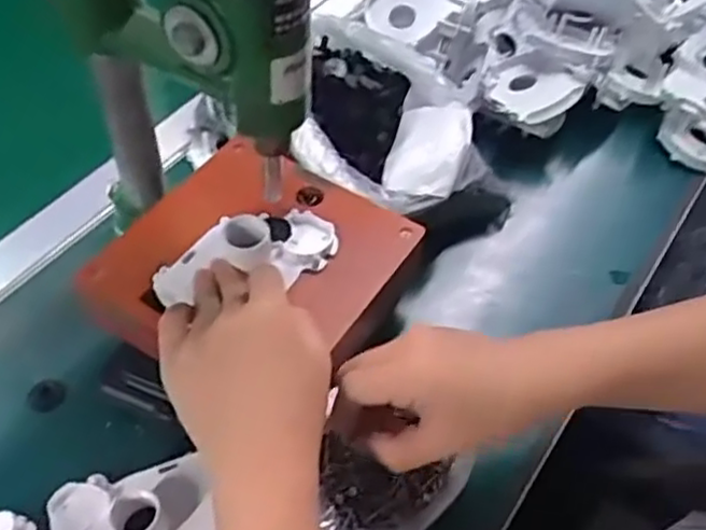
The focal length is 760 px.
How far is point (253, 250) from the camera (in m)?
0.426
